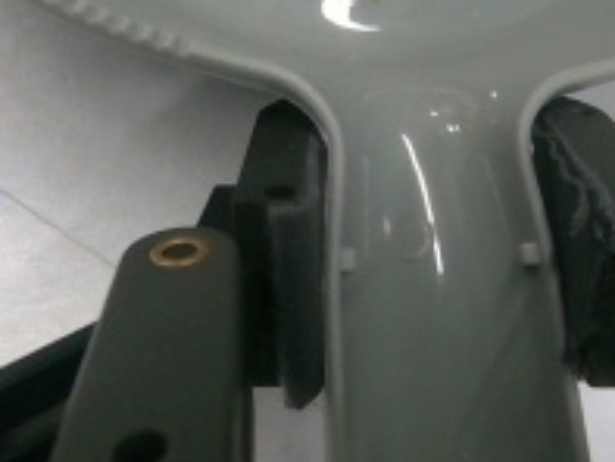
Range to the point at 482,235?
8.8 centimeters
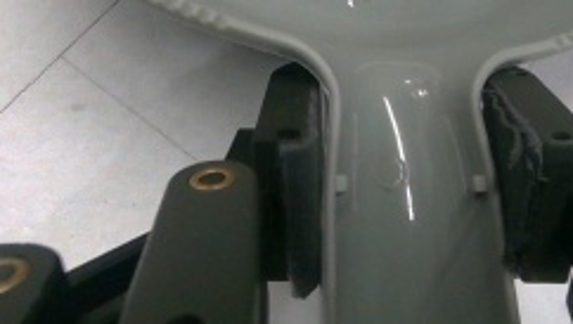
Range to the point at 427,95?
9.5 centimeters
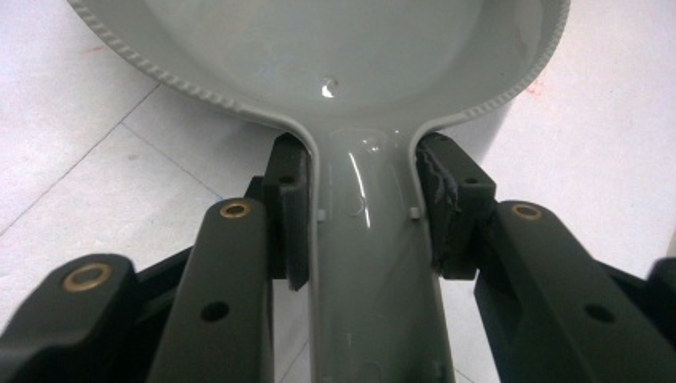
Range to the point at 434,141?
9.5 centimeters
